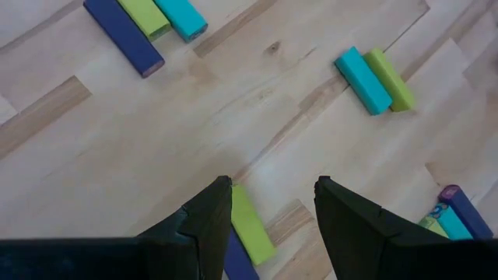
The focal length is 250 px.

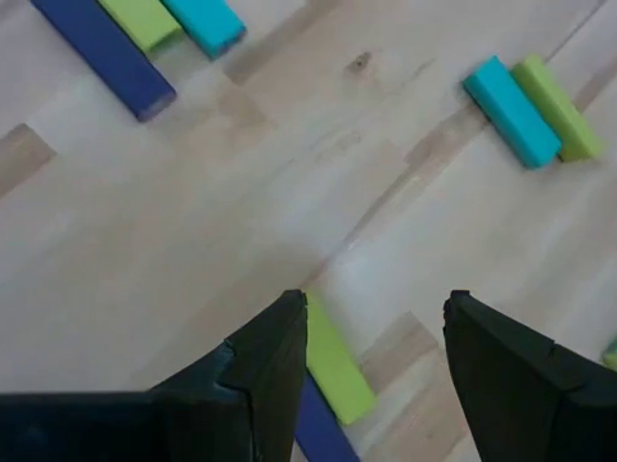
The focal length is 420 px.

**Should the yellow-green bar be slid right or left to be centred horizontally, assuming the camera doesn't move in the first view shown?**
right

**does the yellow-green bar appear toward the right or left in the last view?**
left

